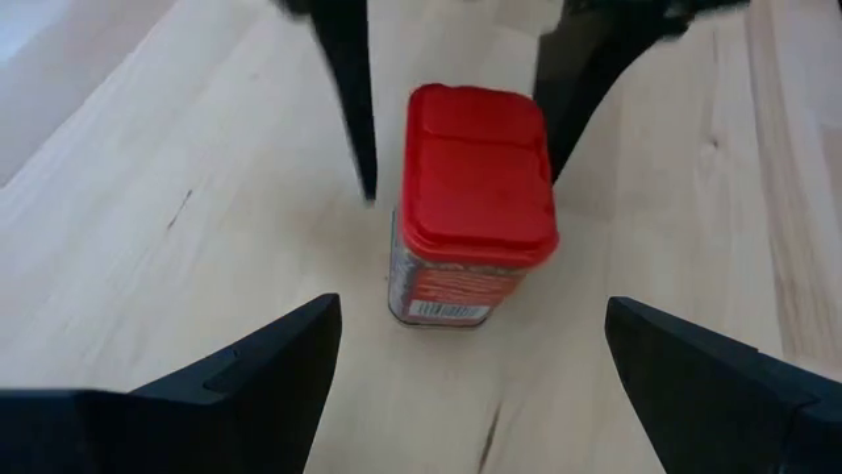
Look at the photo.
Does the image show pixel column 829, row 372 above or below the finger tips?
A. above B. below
B
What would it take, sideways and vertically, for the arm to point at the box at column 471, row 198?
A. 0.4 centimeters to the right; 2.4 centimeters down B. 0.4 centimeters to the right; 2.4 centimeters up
B
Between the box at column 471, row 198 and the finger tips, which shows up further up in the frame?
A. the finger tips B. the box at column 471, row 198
B
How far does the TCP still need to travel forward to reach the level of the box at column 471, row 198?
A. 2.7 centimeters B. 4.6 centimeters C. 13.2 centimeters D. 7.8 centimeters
A
